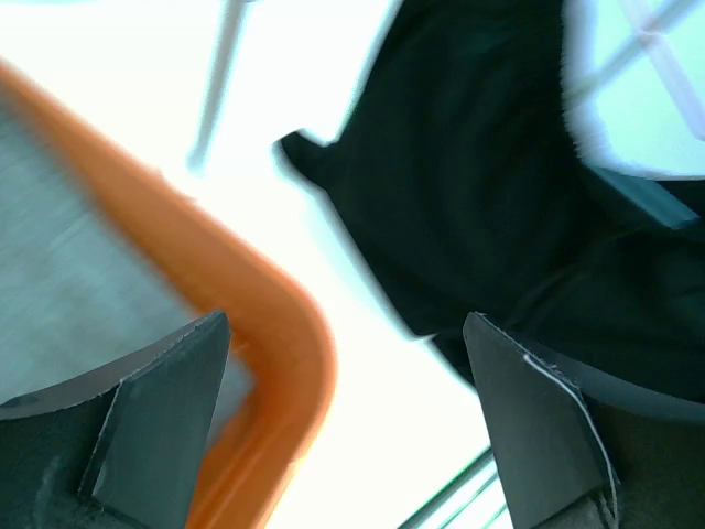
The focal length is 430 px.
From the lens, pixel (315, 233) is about 51.9 centimetres away.
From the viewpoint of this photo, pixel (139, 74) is 51.7 centimetres away.
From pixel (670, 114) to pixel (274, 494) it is 79.2 centimetres.
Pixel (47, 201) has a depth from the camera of 32.2 centimetres.
